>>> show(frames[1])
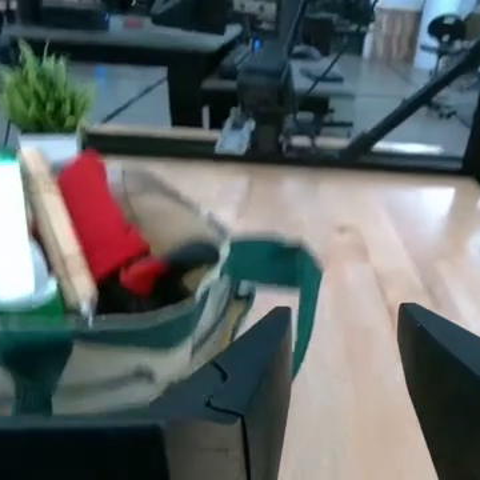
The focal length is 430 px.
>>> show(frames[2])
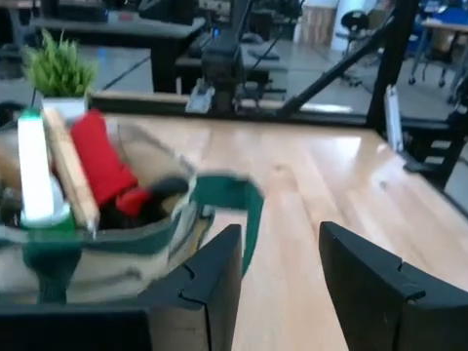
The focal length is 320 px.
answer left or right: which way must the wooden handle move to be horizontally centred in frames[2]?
Right
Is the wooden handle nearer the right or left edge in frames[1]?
Left
